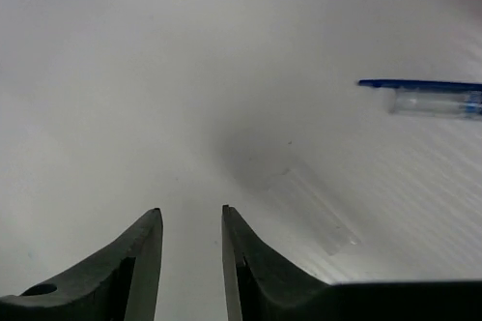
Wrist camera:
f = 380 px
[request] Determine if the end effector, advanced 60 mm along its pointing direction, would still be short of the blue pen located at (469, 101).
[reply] no
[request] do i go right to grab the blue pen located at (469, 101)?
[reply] yes
